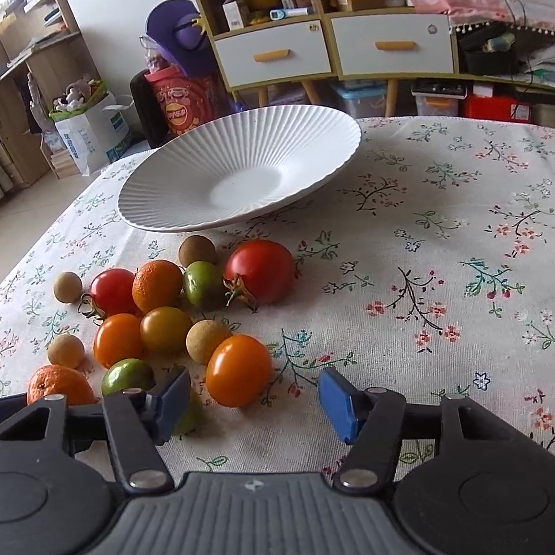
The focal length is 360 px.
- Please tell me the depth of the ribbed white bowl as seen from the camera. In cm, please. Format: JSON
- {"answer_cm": 32.5}
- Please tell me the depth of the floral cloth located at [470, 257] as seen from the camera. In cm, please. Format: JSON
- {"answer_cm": 18.9}
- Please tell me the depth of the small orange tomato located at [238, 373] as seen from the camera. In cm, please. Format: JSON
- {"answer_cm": 15.7}
